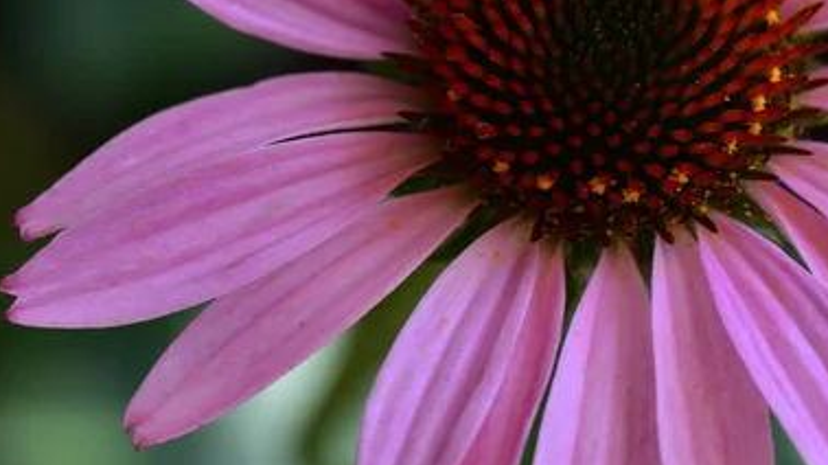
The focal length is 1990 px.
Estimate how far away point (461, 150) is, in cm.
16.2
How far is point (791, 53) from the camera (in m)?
0.17
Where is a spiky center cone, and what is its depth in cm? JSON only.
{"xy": [610, 51], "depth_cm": 16.6}
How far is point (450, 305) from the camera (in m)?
0.15
